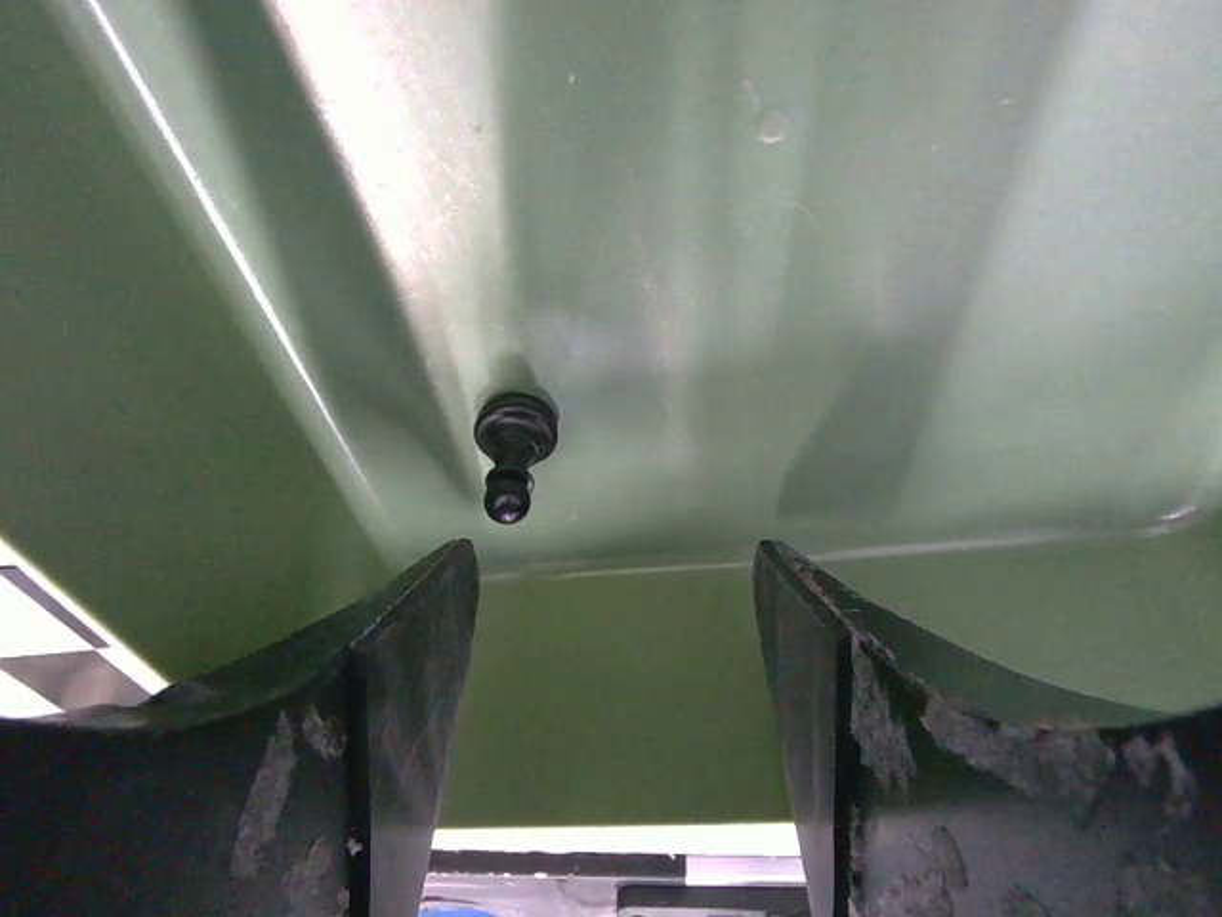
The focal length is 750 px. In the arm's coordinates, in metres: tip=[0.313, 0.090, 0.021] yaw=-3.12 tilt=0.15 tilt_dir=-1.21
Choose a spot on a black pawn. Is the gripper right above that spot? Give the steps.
Black pawn: pixel (516, 425)
Going straight down, the gripper lands at: (613, 513)
Gap right in the picture: about -0.017 m
Gap up in the picture: about 0.028 m
Picture right, in the arm's axes = (cos(yaw), sin(yaw)) = (cos(-3.12), sin(-3.12)) = (-1.000, -0.022)
Picture up, in the arm's axes = (-sin(yaw), cos(yaw)) = (0.022, -1.000)
Move = gap right * picture right + gap up * picture up = -0.017 * (-1.000, -0.022) + 0.028 * (0.022, -1.000) = (0.018, -0.028) m
Goal = tip + move = (0.313, 0.090) + (0.018, -0.028) = (0.331, 0.062) m
Length of the move = sqrt(0.018^2 + (-0.028)^2) = 0.033 m
Lined up (within 0.02 m)? 0.033 >= 0.02, so no
